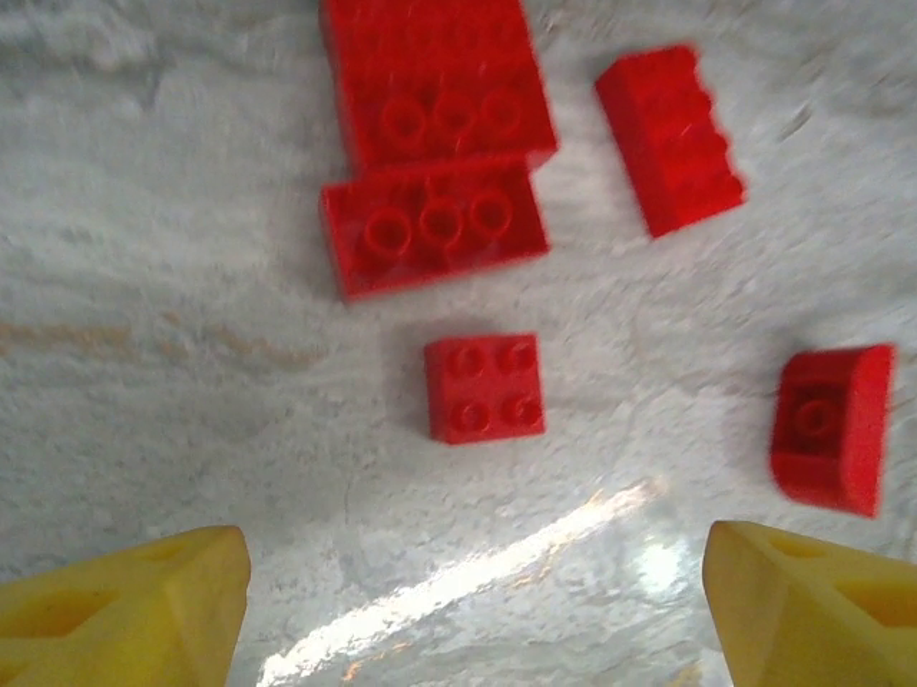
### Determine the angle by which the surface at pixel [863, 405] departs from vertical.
89 deg

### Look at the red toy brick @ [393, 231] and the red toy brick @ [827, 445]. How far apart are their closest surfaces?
116 millimeters

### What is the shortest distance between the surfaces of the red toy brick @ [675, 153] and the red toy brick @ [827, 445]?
64 millimeters

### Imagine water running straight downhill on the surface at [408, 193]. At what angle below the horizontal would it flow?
13 deg

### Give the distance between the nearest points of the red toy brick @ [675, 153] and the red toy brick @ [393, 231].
51 millimeters

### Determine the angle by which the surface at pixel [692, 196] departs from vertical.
83 deg

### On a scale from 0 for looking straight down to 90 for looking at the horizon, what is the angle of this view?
17 deg

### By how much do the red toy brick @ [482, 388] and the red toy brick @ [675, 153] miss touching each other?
70 millimeters

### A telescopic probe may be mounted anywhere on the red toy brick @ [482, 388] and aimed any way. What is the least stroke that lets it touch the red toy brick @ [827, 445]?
104 millimeters

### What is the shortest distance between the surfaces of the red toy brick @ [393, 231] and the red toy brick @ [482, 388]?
17 millimeters

